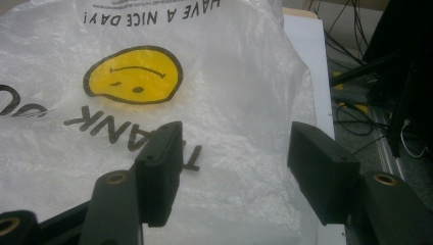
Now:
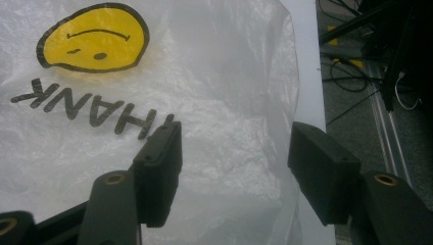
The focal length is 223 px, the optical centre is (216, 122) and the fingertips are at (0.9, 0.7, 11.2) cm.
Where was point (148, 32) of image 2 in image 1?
[182, 72]
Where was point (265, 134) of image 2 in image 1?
[284, 169]
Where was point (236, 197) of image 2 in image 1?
[260, 225]
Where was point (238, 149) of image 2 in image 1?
[260, 181]
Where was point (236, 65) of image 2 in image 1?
[259, 107]
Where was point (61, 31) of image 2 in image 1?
[106, 65]
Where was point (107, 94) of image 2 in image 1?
[144, 123]
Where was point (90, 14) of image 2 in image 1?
[132, 54]
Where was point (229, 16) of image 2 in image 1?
[257, 67]
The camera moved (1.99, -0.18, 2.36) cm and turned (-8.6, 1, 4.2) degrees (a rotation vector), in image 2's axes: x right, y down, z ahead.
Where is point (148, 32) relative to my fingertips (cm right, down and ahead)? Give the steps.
Same point in image 1: (182, 72)
Lens distortion: small
With the camera's turn undone = (182, 72) rotated by (8.6, -1, -4.2) degrees = (171, 38)
Shift in x = 171 - 148 = 23 px
Pixels from centre = 171 - 216 = -45 px
Depth = (focal length * move right - pixels from centre * move ahead) / shift = (223 * 1.99 - (-45) * 2.36) / 23 = (443.77 - (-106.2)) / 23 = 549.97 / 23 = 23.9 cm
Right of the camera ≈ -7.3 cm
Down from the camera ≈ -9.8 cm
Offset = (right, down, depth) - fingertips = (-7.3, -9.8, 23.9) - (0.9, 0.7, 11.2) = (-8.2, -10.5, 12.7) cm
Is that point where the fingertips would close? no
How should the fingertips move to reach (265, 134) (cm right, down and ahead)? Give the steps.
Same point in image 1: (284, 169)
Lens distortion: small
With the camera's turn undone = (284, 169) rotated by (8.6, -1, -4.2) degrees = (281, 130)
Shift in x = 281 - 265 = 16 px
Pixels from centre = 281 - 216 = 65 px
Depth = (focal length * move right - pixels from centre * move ahead) / shift = (223 * 1.99 - 65 * 2.36) / 16 = (443.77 - 153.4) / 16 = 290.37 / 16 = 18.1 cm
Right of the camera = (x - centre x) * depth / focal length = (265 - 216) * 18.1 / 223 = 4.0 cm
Down from the camera = (y - centre y) * depth / focal length = (134 - 122) * 18.1 / 223 = 1.0 cm
Offset = (right, down, depth) - fingertips = (4.0, 1.0, 18.1) - (0.9, 0.7, 11.2) = (3.1, 0.3, 6.9) cm
Is that point where the fingertips would close? no
